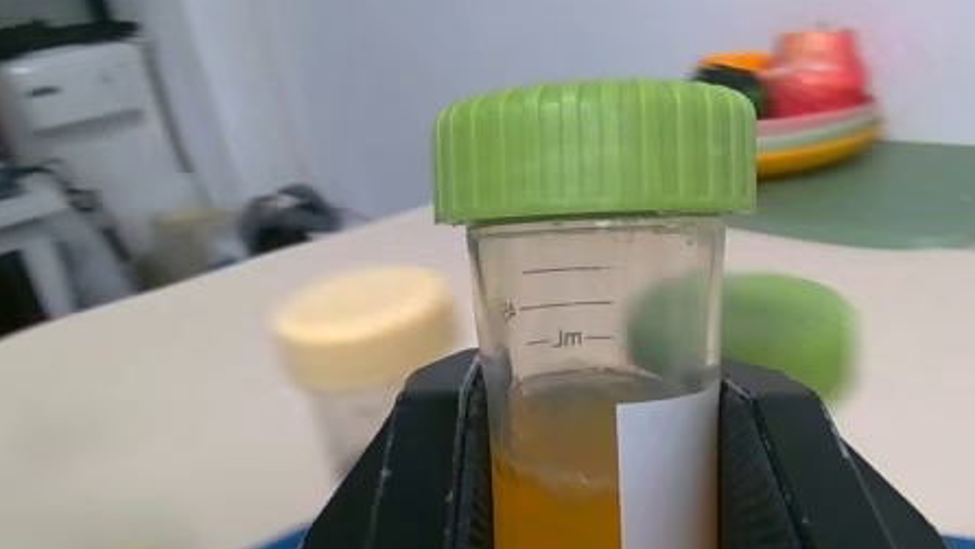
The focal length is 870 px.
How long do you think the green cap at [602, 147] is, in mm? Around 30 mm, longest side.
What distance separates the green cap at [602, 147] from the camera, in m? The green cap at [602, 147] sits about 0.075 m away.
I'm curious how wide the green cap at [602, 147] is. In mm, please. I'd say 12 mm.
